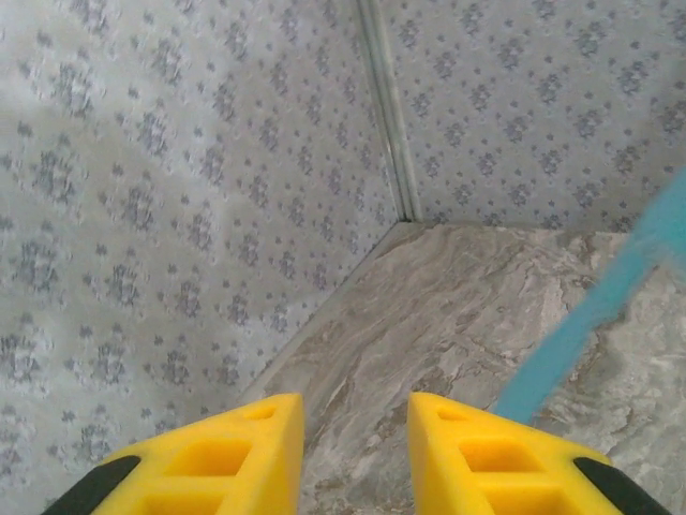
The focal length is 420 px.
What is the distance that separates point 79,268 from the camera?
0.430 meters

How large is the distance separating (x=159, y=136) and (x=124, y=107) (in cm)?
4.7

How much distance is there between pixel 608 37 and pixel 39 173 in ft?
2.490

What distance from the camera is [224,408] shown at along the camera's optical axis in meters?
0.597

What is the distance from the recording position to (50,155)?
1.318ft

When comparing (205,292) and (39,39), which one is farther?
(205,292)

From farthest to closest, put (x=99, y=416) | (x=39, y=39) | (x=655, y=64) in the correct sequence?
(x=655, y=64)
(x=99, y=416)
(x=39, y=39)

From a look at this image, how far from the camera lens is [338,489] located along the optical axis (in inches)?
17.45

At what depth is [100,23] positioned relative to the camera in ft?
1.403

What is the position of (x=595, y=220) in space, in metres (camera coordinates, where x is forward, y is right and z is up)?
(0.773, 0.458, 0.070)

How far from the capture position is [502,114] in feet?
2.495

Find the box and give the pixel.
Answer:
(582, 321)

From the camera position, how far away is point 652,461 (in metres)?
0.387

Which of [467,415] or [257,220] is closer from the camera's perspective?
[467,415]

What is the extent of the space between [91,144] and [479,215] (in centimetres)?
71.8

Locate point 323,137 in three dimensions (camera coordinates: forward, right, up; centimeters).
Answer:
(73.2, -4.4, 20.9)

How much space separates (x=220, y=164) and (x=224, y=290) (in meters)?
0.171

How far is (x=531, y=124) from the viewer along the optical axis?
0.744 meters
